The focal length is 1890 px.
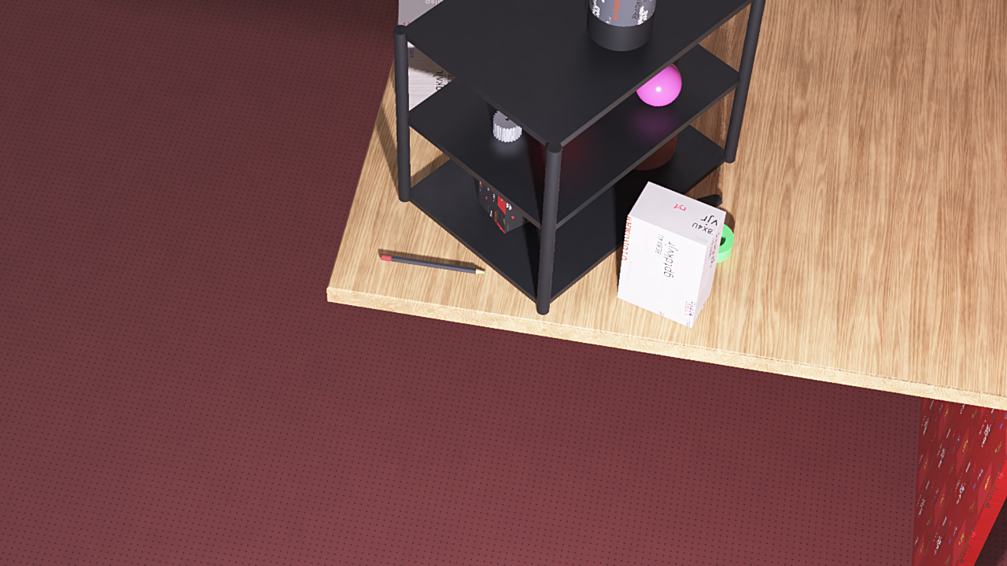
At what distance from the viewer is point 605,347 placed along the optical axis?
10.513 ft

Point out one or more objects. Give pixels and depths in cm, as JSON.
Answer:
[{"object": "box", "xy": [670, 254], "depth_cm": 221.3}, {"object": "gear", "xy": [505, 128], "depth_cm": 224.7}]

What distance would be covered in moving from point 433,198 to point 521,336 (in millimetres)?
846

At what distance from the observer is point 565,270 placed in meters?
2.34

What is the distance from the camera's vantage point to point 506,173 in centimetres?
223.6

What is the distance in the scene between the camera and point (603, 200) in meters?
2.40

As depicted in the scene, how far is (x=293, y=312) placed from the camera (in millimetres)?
3232

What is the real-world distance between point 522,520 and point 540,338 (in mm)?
353

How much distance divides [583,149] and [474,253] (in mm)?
205

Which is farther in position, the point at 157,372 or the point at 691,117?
the point at 157,372

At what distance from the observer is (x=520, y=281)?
2.33 meters

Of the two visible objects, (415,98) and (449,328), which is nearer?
(415,98)

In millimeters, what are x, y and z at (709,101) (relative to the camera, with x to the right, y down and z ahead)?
(252, -223, 2313)

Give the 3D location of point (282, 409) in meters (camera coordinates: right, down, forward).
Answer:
(-0.364, 0.209, 3.114)

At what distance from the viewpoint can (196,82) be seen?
3.54 meters

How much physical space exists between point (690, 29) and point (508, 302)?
40.4 cm

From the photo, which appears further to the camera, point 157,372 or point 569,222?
point 157,372

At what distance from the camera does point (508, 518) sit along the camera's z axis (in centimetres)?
300.4
